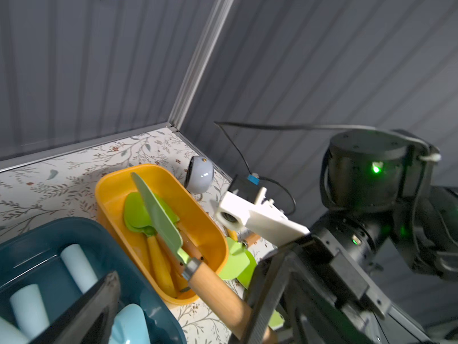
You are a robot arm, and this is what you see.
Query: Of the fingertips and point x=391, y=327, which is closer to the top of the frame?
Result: The fingertips
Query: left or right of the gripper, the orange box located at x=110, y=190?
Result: Left
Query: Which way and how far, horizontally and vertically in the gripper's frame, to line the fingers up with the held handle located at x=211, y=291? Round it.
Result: 1 cm right, 6 cm down
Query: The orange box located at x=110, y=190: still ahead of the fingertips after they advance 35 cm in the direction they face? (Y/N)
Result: N
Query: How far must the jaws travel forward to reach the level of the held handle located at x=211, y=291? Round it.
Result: 4 cm
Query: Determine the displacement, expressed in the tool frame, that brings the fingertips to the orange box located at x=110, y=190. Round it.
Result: 17 cm left, 11 cm down, 25 cm forward
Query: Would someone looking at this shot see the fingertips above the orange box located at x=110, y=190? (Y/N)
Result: N
